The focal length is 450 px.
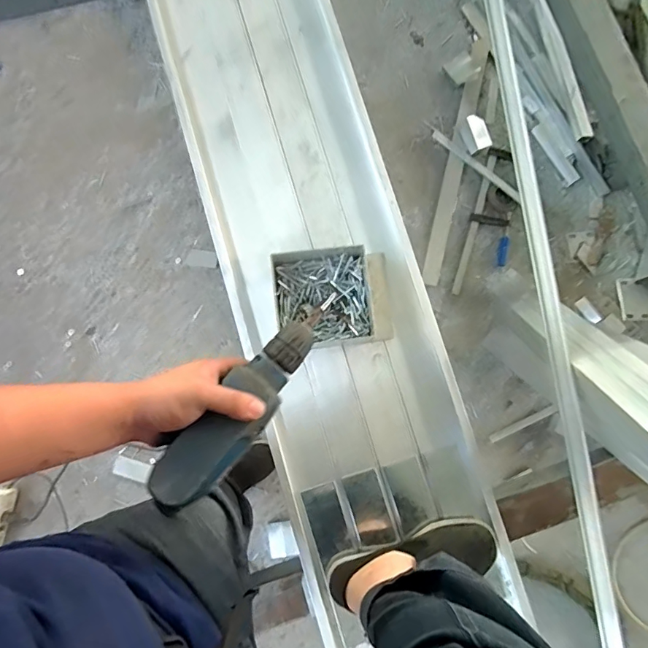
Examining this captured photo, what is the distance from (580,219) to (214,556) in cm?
142.0

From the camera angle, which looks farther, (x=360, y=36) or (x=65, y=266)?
(x=360, y=36)

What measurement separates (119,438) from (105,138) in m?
1.483

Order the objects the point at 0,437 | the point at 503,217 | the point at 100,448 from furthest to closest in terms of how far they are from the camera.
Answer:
the point at 503,217, the point at 100,448, the point at 0,437

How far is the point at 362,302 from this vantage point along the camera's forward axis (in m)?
0.763

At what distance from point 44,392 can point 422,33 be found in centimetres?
165.7

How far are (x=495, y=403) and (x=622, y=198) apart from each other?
29.98 inches

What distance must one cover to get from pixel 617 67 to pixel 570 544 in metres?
1.242

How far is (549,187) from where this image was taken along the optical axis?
1.439 metres

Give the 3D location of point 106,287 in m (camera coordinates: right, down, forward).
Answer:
(-0.643, -0.107, 1.343)

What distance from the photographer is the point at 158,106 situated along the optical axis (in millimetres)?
1538

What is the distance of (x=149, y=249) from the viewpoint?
1380 mm

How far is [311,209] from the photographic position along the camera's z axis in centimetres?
82.1

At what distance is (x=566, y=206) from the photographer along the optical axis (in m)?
1.430

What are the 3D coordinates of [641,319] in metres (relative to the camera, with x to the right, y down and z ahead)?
(0.955, -0.012, 1.367)

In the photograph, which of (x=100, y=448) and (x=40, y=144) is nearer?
(x=100, y=448)

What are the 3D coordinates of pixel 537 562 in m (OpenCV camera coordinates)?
(0.600, 0.669, 1.277)

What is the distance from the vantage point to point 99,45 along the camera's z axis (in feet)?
4.878

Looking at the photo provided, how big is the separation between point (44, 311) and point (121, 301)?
0.724 feet

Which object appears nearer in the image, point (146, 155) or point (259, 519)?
point (259, 519)

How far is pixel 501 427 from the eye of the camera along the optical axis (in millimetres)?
1336

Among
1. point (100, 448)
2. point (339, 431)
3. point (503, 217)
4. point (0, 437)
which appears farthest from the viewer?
point (503, 217)

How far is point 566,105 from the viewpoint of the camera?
1.444 m
